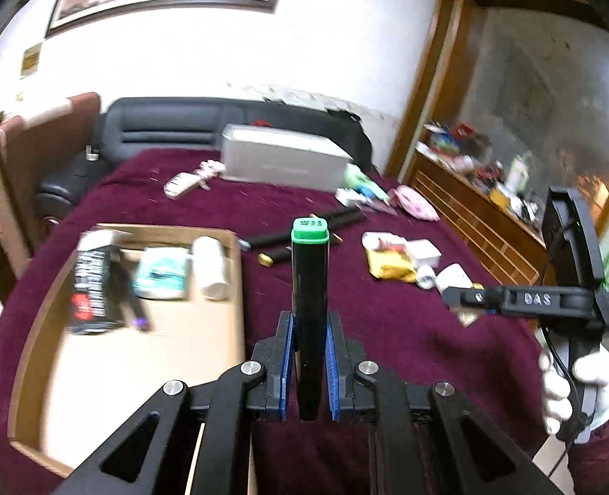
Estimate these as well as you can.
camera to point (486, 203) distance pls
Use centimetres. 92 centimetres
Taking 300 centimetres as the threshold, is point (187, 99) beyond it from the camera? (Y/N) N
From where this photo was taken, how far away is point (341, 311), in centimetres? 30 centimetres
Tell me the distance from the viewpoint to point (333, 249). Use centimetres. 41 centimetres
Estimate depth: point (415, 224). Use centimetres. 59 centimetres
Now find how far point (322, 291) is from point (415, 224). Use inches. 22 inches
